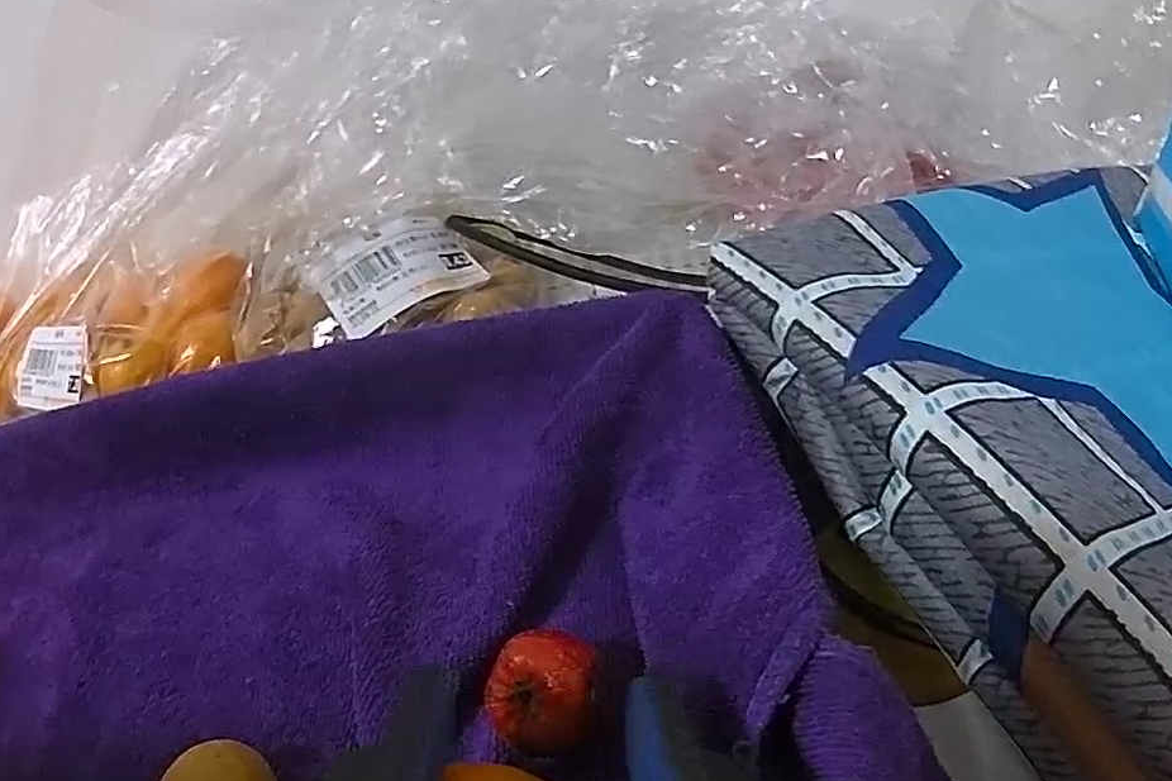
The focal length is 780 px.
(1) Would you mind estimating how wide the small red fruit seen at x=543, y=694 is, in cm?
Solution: About 2.1 centimeters.
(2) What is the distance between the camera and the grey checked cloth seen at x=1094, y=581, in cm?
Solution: About 9.9 centimeters.
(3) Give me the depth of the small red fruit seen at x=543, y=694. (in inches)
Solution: About 5.3 inches.
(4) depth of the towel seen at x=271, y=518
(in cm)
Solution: About 21.3 centimeters.
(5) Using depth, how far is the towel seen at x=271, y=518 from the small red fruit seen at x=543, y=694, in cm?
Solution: About 11.3 centimeters.
